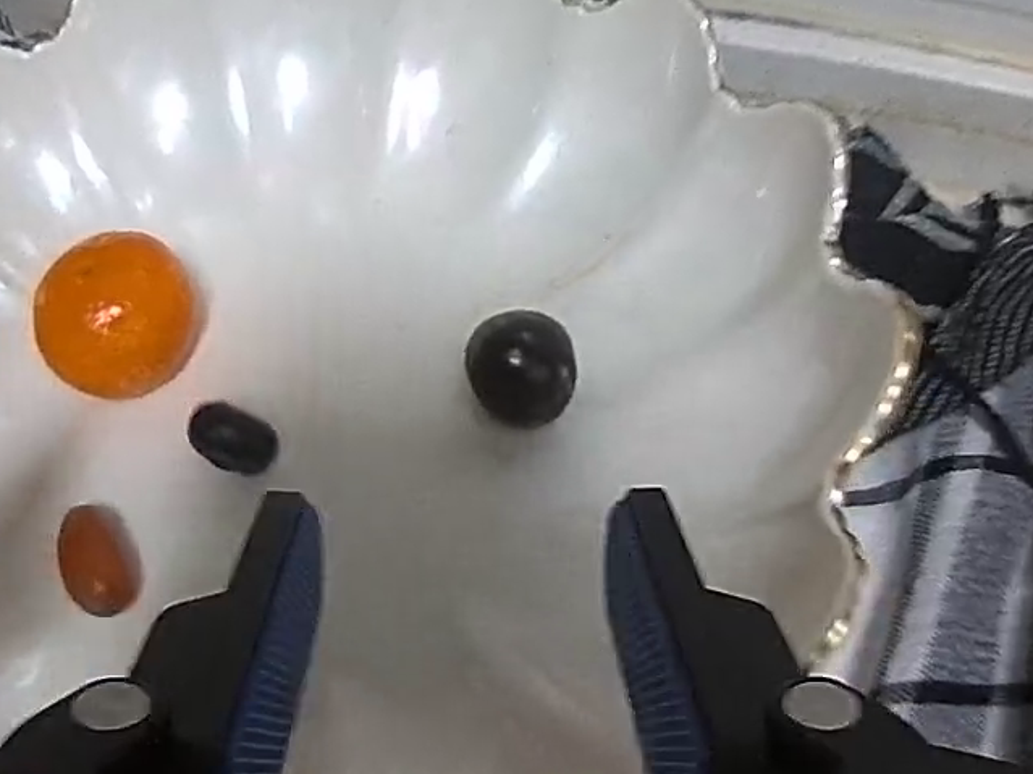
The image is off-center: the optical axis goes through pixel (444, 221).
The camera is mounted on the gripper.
What are the coordinates, in millimeters, of the round dark berry in a camera-centered frame with axes x right, y up, z backward?
(14, -29, -234)
